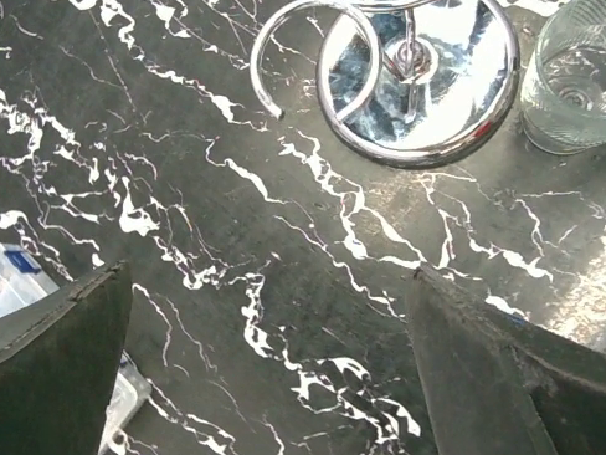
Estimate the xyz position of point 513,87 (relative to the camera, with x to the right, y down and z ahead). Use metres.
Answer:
(0.149, -0.100, 0.386)

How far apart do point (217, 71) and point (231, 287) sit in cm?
18.4

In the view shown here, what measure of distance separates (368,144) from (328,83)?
5.8 centimetres

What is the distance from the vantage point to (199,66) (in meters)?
0.46

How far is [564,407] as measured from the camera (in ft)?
0.24

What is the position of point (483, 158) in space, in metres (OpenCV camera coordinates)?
(0.130, -0.050, 0.392)

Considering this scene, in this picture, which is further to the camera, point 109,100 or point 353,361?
point 109,100

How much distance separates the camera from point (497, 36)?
388 millimetres

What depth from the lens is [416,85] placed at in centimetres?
39.8

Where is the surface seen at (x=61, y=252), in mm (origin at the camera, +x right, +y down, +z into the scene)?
(-221, 23, 480)

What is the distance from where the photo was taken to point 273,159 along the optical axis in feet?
1.42

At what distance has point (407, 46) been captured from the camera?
15.55 inches

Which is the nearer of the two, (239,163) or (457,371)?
(457,371)

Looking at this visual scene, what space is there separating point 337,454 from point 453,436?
0.31 meters

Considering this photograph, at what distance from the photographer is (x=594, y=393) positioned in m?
0.07

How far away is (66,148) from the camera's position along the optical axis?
1.599 feet

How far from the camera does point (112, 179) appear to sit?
1.547ft

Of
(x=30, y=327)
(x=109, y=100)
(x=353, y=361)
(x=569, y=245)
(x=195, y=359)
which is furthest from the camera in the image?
(x=109, y=100)

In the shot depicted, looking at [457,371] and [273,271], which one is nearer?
[457,371]

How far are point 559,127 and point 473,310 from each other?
249mm

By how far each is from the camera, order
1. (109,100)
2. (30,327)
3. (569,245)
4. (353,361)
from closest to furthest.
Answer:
(30,327) → (569,245) → (353,361) → (109,100)

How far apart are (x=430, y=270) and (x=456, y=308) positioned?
29.0 cm

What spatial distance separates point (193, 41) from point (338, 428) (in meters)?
0.34
